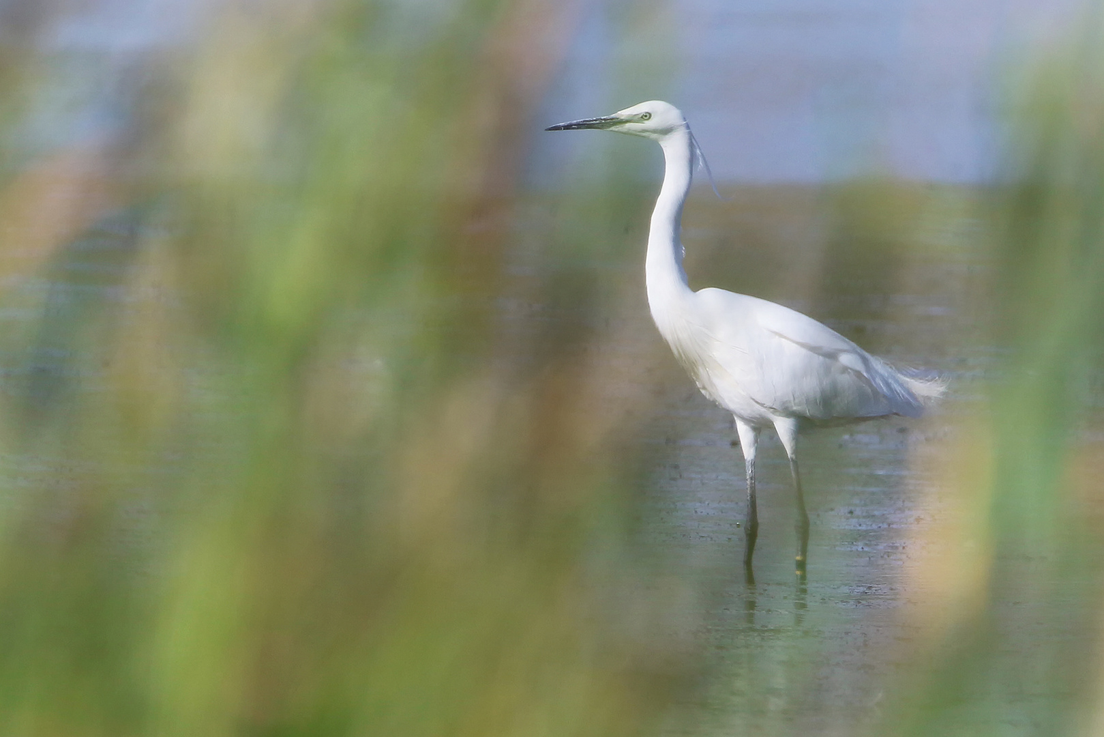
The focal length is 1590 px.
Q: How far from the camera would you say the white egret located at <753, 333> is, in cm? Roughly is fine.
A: ~173 cm
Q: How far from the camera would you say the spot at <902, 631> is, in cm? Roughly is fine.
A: ~151 cm
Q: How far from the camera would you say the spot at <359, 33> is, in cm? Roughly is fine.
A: ~132 cm
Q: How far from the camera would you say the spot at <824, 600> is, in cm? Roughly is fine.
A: ~157 cm
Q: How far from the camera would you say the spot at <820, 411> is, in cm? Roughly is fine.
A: ~172 cm
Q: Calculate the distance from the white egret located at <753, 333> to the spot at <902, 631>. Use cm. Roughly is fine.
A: ~38 cm
